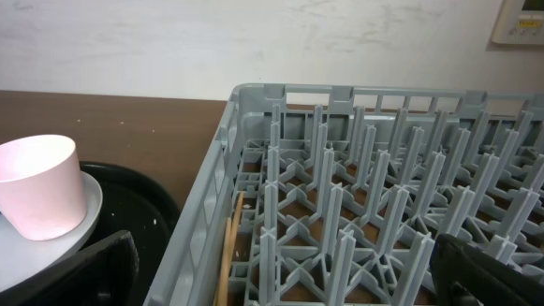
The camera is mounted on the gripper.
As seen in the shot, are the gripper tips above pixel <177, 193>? no
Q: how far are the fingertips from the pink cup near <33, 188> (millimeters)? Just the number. 263
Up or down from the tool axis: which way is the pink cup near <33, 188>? down
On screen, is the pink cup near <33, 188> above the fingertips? yes
